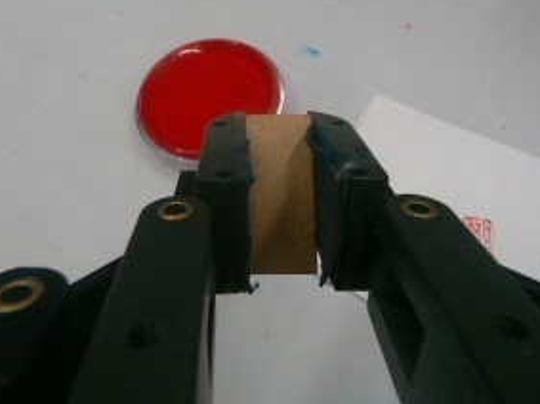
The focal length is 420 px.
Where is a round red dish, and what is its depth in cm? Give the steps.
Position in the image: (212, 79)
Endpoints: (141, 131), (266, 57)
Size in the image = √((266 - 141)² + (131 - 57)²) = 145 px
Real size ≈ 7.8 cm
Depth = focal length · real size / size in the image = 420 · 7.8 / 145 = 22.6 cm
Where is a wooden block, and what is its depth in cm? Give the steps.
Position in the image: (279, 193)
Endpoints: (277, 116), (283, 274)
Size in the image = √((283 - 277)² + (274 - 116)²) = 158 px
Real size ≈ 4.0 cm
Depth = focal length · real size / size in the image = 420 · 4.0 / 158 = 10.6 cm
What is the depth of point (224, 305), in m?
0.18
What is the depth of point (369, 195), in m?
0.08
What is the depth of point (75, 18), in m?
0.28
